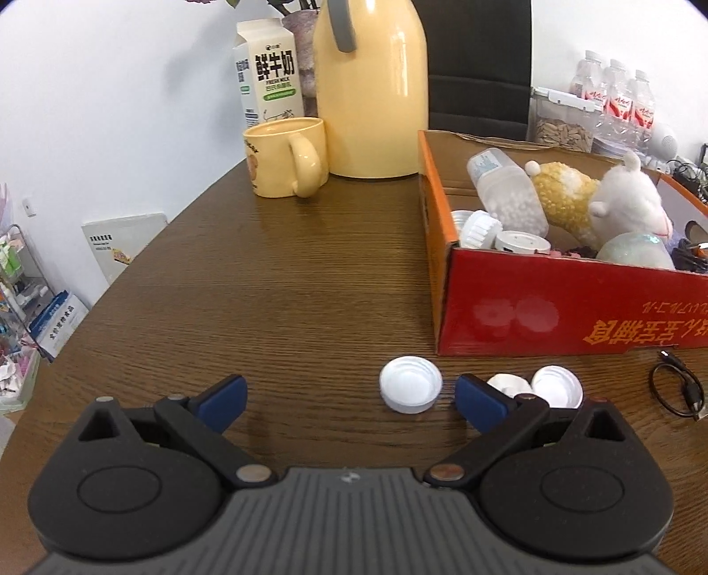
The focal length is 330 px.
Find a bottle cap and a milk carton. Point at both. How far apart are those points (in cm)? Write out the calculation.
Bottle cap: at (409, 382), depth ≈ 15.2 cm
Milk carton: at (264, 51), depth ≈ 34.9 cm
Gap in the image plane ≈ 40.2 cm
Depth gap = 34.9 − 15.2 = 19.7 cm
Total distance = √(gap in the image plane² + depth gap²) = √(40.2² + 19.7²) = 44.8 cm
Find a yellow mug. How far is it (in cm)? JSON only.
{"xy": [286, 152], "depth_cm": 31.7}
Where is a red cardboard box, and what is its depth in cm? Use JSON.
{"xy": [495, 302], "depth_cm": 14.2}
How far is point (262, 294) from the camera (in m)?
0.228
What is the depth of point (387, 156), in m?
0.358
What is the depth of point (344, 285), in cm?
23.0
